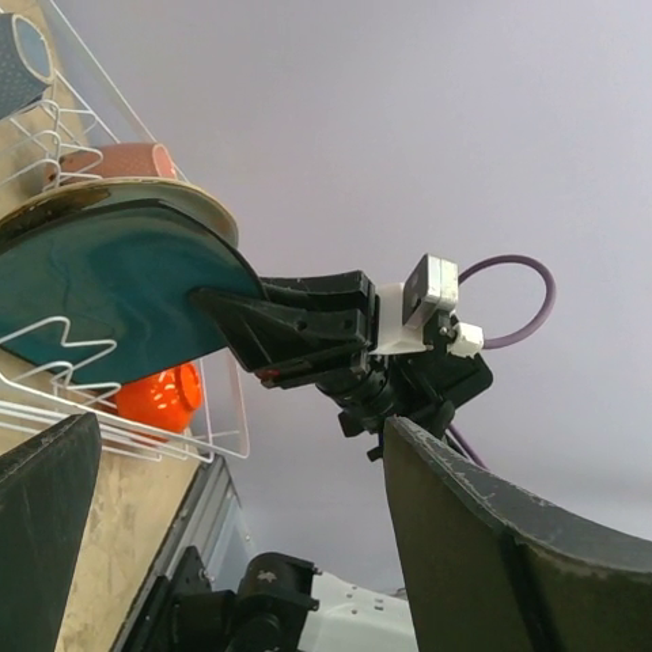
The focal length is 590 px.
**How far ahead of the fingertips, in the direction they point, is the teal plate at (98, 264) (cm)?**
20.1 cm

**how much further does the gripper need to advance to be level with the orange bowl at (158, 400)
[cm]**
24.5 cm

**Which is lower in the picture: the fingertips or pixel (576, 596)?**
pixel (576, 596)

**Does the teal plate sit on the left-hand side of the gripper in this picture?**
yep

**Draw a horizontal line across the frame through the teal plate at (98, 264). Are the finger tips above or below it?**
below

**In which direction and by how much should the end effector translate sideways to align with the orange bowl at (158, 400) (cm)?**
left by 9.9 cm

